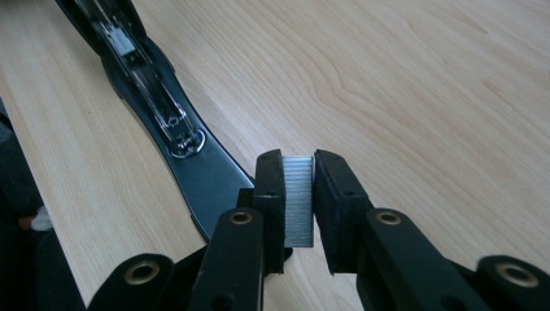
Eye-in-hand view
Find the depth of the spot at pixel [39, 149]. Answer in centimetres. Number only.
23.0
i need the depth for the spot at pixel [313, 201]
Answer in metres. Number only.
0.104
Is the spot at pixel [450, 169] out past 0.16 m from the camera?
Yes.
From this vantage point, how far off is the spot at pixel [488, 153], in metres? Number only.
0.221
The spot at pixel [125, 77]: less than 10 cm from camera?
No.
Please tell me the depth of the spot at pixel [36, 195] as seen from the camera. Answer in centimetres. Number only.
28.6
